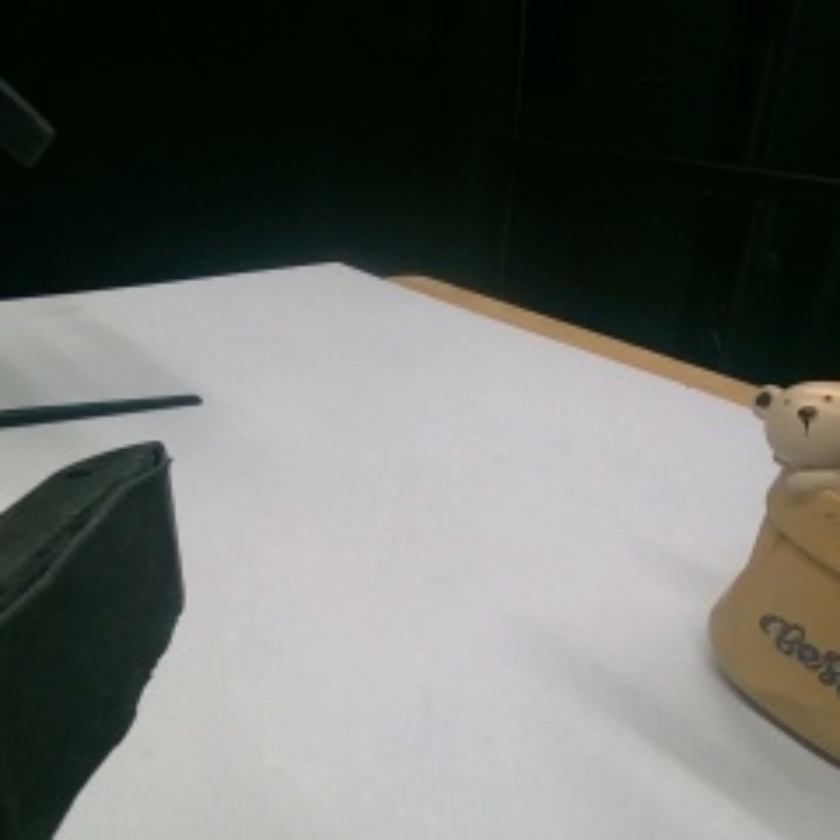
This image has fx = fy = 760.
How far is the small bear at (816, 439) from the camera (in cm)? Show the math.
True size ~ 2.9 cm
Opposite edges: (811, 490), (822, 382)
Apparent size = sqrt((822 - 811)**2 + (490 - 382)**2) = 109 px
Distance = focal length * true size / apparent size = 760 * 2.9 / 109 = 20.2 cm
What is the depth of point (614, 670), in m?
0.247
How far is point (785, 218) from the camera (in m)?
1.573
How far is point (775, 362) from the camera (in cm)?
213.0
